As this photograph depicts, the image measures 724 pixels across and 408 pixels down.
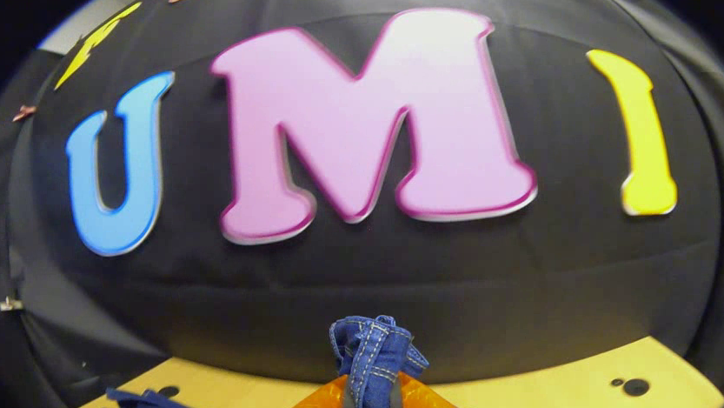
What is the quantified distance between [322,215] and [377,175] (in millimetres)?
91

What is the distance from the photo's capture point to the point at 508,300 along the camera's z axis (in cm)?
33.5

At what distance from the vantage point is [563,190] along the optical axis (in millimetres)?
303

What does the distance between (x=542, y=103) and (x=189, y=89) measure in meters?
0.527

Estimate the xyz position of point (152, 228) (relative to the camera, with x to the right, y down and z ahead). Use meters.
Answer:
(-0.381, 0.032, 0.399)

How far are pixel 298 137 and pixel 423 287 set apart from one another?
0.909 ft

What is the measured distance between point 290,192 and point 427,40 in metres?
0.298

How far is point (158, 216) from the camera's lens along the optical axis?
39.4 cm

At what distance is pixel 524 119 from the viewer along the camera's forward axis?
300mm

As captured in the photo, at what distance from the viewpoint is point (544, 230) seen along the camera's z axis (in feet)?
1.033

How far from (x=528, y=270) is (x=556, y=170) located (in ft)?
0.533

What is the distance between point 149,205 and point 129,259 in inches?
6.42

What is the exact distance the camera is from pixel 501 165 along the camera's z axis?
0.313 meters

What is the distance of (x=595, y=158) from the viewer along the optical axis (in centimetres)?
28.9

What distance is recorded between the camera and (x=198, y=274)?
39.7 cm

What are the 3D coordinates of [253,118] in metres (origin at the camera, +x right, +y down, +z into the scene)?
(-0.149, -0.139, 0.350)

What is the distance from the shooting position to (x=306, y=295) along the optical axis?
374mm

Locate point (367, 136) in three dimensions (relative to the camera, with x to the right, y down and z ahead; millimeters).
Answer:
(6, -95, 332)
